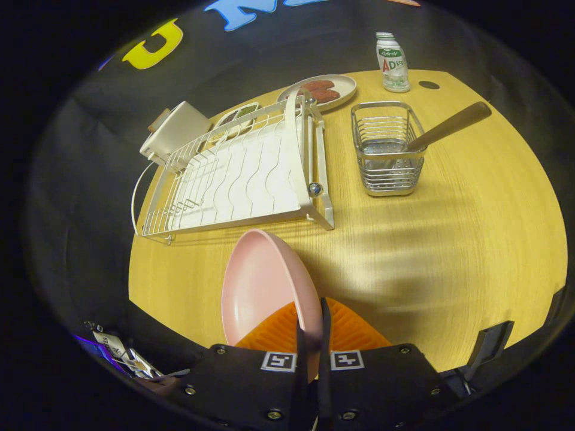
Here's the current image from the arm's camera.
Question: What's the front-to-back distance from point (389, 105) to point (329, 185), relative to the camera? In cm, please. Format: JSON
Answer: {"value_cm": 10.0}

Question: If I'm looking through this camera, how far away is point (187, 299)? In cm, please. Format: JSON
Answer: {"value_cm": 31.0}

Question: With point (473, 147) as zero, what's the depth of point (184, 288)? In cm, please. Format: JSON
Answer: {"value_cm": 13.6}

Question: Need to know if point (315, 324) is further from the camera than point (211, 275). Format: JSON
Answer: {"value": false}

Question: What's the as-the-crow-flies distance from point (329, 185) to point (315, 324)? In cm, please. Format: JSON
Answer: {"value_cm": 22.4}

